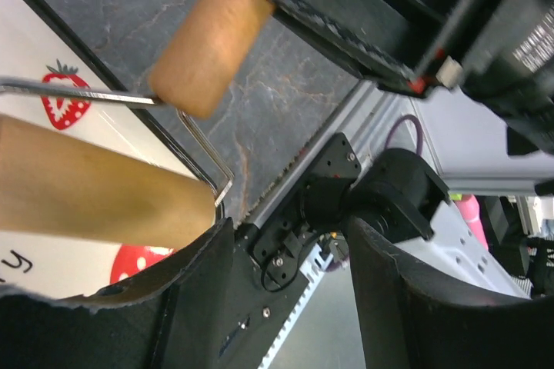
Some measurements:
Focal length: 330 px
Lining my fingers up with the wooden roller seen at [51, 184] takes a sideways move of 0.09 meters to the left.
